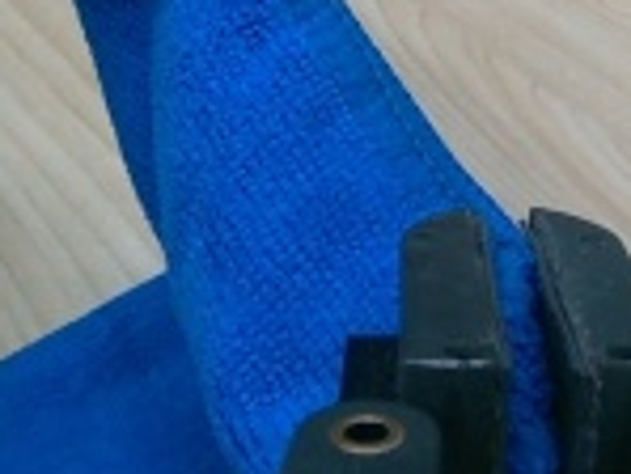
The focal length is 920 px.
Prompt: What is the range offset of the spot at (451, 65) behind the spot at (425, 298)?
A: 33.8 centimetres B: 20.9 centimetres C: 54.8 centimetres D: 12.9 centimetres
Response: B

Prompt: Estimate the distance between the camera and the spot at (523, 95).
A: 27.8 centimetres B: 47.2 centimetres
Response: A

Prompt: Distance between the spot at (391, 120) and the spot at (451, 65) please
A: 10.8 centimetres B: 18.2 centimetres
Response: B

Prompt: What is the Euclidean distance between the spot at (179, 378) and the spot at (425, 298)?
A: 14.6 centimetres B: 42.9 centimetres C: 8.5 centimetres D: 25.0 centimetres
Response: A

